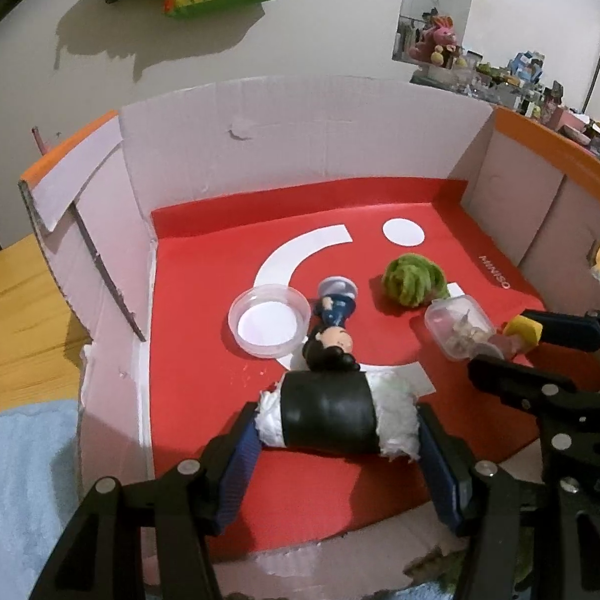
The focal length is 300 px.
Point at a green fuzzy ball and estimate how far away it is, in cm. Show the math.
Pixel: (414, 281)
Endpoints: (404, 254), (422, 305)
Size in pixels = sqrt((422 - 404)**2 + (305 - 254)**2) = 54 px
True size ~ 3.1 cm
Depth = focal length * true size / size in pixels = 300 * 3.1 / 54 = 17.2 cm
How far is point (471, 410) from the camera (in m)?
0.135
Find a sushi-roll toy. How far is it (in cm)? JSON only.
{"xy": [332, 413], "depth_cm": 10.5}
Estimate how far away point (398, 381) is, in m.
0.117
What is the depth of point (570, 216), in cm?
15.2
